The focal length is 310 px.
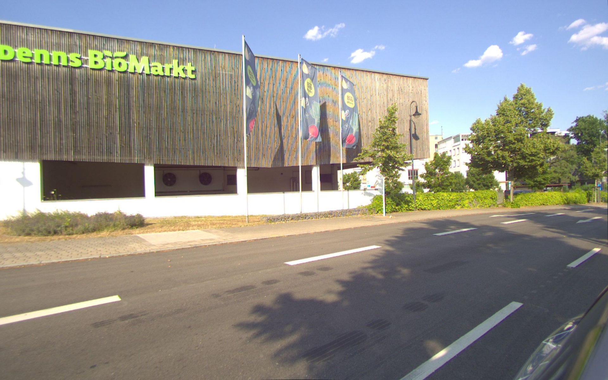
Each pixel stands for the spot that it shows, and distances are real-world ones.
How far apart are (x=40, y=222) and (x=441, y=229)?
13.0 m

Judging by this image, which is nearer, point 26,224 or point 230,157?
point 26,224

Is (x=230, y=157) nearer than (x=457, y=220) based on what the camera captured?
No

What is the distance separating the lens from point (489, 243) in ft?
27.3

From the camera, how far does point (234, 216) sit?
16.5 m

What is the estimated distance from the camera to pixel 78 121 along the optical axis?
14404 millimetres

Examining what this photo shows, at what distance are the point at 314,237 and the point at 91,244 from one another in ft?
19.5

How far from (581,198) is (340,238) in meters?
31.1

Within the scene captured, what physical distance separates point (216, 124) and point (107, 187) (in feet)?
30.6

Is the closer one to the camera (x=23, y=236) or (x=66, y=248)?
(x=66, y=248)

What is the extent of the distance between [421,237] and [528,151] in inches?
691

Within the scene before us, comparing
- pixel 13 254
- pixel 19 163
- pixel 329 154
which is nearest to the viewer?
pixel 13 254

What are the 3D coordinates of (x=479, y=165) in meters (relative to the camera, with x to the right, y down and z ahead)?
(14.26, -1.59, 24.99)

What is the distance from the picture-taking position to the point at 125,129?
594 inches

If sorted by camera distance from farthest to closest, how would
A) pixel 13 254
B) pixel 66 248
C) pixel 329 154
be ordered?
pixel 329 154
pixel 66 248
pixel 13 254

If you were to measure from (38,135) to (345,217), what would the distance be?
1421 cm

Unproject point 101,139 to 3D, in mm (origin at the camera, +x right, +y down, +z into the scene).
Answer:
(-9262, -2102, 14654)

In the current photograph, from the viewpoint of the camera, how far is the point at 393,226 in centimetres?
1211

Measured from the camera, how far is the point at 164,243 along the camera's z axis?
825 centimetres

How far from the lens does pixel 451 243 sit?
326 inches

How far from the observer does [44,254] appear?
6.85 meters

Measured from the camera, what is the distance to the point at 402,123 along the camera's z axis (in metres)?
21.1

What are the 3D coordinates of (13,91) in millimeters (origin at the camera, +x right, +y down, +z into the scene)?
(-12287, -3934, 13491)
